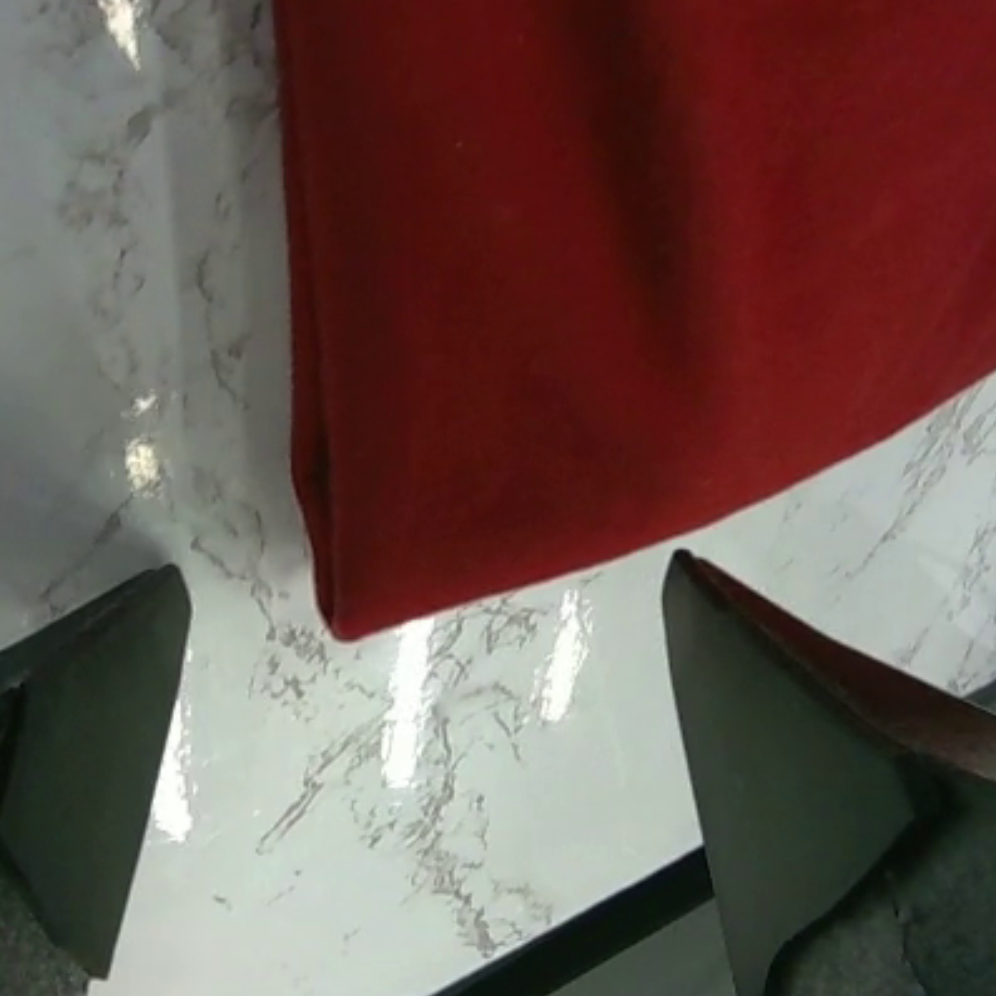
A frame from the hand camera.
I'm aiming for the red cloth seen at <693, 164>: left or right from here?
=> Right
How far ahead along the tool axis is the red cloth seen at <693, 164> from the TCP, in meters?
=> 0.029 meters
